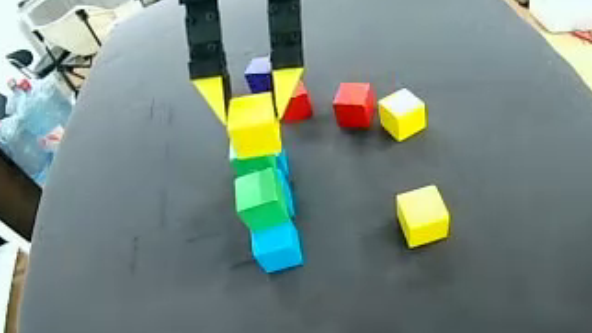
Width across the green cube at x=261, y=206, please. 32 mm
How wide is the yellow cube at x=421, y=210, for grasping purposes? 34 mm
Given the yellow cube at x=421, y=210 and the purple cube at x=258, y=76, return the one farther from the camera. The purple cube
